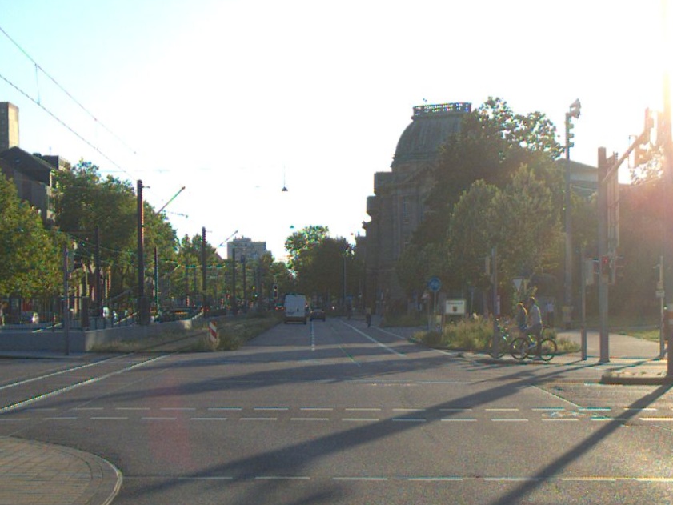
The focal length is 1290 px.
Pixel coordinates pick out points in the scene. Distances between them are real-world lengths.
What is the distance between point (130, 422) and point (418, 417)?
4.10 m

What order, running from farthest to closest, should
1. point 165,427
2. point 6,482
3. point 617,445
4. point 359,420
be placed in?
point 359,420
point 165,427
point 617,445
point 6,482

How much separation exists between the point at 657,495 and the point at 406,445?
171 inches

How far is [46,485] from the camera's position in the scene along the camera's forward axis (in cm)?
1109

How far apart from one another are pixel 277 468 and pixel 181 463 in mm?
976

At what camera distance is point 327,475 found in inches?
469

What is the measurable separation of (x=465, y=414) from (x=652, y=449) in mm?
4930

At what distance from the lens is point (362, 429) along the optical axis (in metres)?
16.3

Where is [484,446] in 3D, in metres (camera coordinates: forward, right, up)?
(14.53, 1.67, -2.10)

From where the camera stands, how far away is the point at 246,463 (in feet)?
41.9

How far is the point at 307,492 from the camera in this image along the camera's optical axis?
10.8 meters

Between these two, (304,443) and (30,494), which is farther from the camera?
(304,443)

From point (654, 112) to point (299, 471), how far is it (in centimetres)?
2318

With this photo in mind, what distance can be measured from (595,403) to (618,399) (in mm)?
825

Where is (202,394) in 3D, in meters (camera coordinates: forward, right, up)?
(22.87, -2.36, -2.41)

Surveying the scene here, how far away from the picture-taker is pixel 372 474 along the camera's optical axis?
39.6 feet

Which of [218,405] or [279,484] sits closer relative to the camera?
[279,484]

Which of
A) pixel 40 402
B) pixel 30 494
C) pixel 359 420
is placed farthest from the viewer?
pixel 40 402

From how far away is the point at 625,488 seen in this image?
11114 millimetres

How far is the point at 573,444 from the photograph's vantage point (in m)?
14.7

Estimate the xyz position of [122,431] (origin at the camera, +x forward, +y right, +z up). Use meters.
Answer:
(15.99, -2.65, -2.12)

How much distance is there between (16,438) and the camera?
1544cm

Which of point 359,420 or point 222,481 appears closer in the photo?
point 222,481
